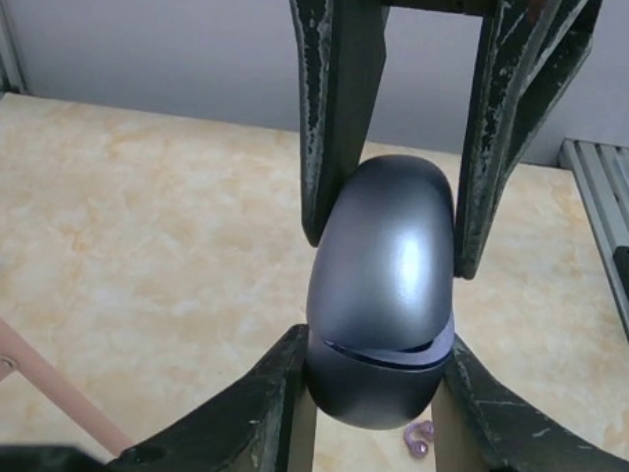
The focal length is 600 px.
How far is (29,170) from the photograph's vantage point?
26.05 inches

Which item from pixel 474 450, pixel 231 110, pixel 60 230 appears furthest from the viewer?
pixel 231 110

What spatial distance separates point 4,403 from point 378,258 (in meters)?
0.437

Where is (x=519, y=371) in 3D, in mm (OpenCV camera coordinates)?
(180, 119, 506)

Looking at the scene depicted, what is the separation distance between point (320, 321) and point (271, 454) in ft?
0.139

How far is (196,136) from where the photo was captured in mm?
733

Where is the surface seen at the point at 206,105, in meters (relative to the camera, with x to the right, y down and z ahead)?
(-0.140, -0.171, 0.815)

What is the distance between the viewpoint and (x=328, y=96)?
4.97 inches

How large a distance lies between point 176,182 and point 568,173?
477 mm

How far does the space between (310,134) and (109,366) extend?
0.412m

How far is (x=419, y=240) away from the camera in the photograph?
11.7 centimetres

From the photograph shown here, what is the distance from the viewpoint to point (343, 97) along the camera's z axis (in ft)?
0.428

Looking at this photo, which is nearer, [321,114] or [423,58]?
[321,114]

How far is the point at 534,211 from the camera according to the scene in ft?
2.212

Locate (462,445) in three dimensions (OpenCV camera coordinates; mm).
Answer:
(19, 28, 76)

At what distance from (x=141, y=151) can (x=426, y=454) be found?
46.3 centimetres

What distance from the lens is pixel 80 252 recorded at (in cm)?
57.9

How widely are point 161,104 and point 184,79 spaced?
0.174 feet

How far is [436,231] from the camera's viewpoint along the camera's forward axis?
0.121 metres

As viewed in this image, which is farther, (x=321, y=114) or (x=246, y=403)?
(x=321, y=114)

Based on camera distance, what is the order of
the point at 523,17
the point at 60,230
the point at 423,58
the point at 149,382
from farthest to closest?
the point at 423,58
the point at 60,230
the point at 149,382
the point at 523,17

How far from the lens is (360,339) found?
10.8 cm
